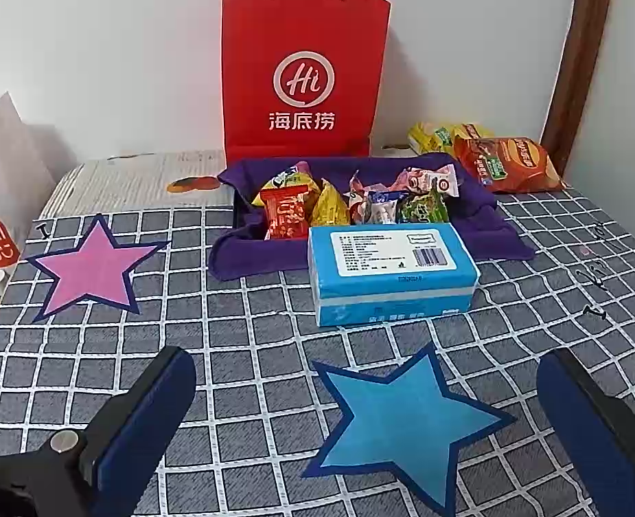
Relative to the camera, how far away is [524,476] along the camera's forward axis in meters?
0.268

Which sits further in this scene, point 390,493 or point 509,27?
point 509,27

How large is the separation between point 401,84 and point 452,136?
136 mm

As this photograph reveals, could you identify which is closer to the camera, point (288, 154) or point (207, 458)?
point (207, 458)

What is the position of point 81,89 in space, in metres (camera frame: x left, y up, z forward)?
(0.402, 0.268, 0.581)

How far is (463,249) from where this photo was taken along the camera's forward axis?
408mm

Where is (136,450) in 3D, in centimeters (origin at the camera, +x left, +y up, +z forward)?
(4.1, -4.2, 8.0)

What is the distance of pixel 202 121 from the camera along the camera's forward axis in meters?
0.670

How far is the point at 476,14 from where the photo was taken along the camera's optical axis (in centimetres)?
63.1

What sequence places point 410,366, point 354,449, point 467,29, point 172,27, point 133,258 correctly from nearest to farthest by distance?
point 354,449
point 410,366
point 133,258
point 172,27
point 467,29

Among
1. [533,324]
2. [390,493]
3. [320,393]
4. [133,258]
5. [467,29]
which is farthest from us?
[467,29]

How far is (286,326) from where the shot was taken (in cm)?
39.5

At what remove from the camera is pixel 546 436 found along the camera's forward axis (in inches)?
11.60

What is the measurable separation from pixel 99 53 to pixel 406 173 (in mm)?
521

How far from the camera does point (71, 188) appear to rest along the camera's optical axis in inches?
22.79

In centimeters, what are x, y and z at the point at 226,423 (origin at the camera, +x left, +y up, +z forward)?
(7.3, -12.8, 30.7)

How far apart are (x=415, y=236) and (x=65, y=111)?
23.83 inches

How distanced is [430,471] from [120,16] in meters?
0.704

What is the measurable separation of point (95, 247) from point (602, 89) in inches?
36.89

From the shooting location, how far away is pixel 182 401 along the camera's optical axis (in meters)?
0.106

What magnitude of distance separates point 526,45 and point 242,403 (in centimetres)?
80.2

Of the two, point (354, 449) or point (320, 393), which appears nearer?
point (354, 449)

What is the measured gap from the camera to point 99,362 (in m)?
0.343
